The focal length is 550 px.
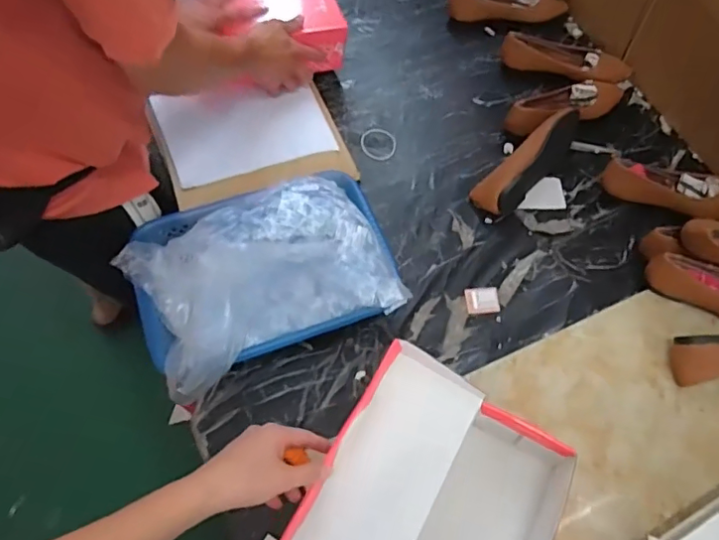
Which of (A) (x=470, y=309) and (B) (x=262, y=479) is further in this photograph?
(A) (x=470, y=309)

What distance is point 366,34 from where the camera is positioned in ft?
3.589

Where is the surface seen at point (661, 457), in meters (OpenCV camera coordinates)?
(0.395, 0.244, 0.695)

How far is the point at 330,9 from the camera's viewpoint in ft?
3.076

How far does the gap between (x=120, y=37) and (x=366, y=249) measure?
37.3cm

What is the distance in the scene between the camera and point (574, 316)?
793mm

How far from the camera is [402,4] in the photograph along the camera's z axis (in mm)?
1125

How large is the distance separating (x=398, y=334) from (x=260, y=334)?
0.192m

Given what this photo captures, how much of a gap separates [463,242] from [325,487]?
1.443 ft

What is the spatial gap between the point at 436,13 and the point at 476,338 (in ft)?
2.275

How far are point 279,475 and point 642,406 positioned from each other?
1.630 feet

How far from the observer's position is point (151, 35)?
0.500 metres

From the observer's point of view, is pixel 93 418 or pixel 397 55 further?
pixel 397 55

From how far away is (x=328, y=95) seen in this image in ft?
3.305

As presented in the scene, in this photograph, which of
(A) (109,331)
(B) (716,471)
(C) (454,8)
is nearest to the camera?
(B) (716,471)

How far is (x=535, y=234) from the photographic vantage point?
865mm

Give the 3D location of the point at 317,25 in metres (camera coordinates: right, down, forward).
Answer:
(-0.068, -0.404, 0.920)

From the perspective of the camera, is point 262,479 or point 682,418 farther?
point 682,418

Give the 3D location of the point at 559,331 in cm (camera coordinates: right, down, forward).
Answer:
(28.5, 8.7, 76.8)

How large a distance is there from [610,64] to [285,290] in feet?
2.473

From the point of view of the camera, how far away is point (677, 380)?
2.401 ft

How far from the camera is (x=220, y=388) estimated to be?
0.748 m

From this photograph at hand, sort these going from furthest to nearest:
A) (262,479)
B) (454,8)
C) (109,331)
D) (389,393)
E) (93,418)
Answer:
(109,331)
(454,8)
(93,418)
(389,393)
(262,479)
